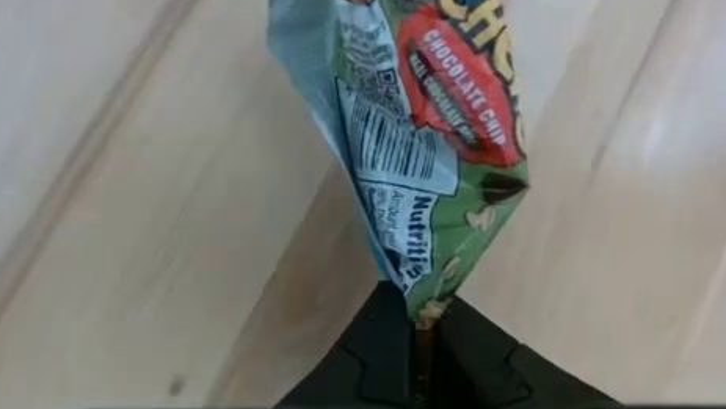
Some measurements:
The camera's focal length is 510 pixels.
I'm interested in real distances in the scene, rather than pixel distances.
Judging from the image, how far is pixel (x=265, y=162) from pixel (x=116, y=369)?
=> My estimate is 5.3cm.
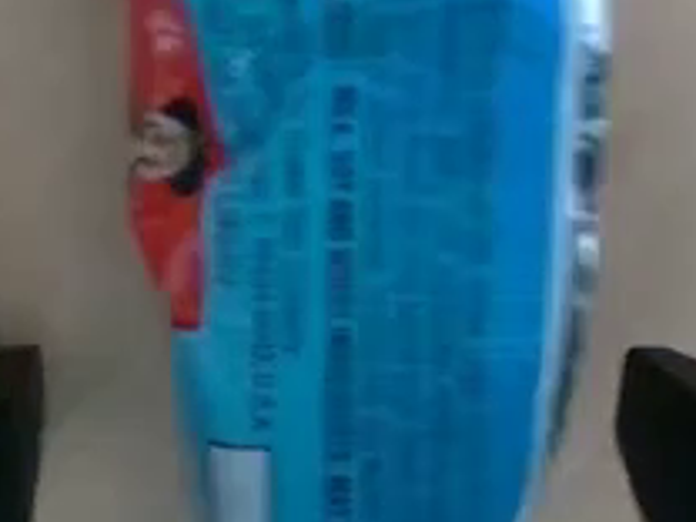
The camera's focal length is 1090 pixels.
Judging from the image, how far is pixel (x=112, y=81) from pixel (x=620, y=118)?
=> My estimate is 5.0cm.
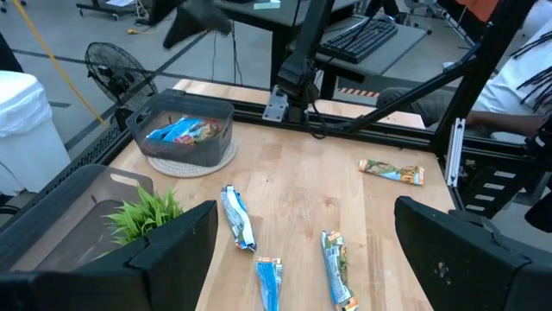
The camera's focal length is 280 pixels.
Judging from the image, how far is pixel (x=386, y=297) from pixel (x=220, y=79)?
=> My estimate is 257.4cm.
